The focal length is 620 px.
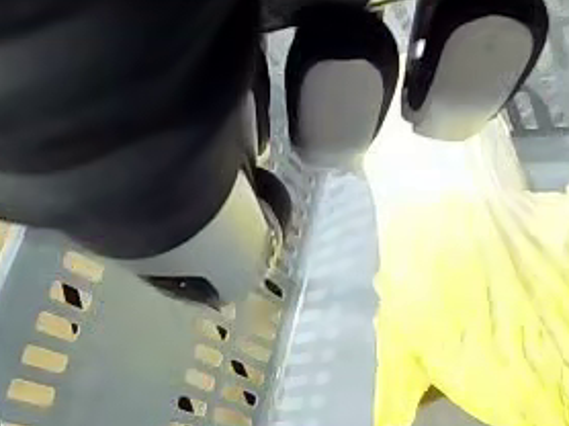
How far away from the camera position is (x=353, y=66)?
0.091m

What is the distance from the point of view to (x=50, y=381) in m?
0.220

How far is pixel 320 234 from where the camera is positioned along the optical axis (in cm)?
34.9

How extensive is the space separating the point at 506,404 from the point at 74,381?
0.170 m

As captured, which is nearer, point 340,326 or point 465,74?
point 465,74

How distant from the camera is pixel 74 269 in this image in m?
0.226

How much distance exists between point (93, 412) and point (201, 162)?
193 mm

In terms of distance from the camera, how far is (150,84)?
5.9 cm

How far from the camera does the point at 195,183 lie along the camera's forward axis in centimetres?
7.5

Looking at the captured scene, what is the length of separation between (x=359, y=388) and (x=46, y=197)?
10.49 inches

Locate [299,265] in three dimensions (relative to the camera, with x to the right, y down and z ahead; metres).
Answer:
(0.008, 0.028, 0.348)

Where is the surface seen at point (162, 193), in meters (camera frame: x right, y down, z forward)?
(-0.015, -0.002, 0.073)

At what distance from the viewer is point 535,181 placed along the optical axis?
1.004 feet

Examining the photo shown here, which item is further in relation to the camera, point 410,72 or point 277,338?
point 277,338

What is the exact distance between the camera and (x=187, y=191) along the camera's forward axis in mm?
76

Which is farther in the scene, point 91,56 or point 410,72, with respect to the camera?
point 410,72

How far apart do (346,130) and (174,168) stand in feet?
0.138
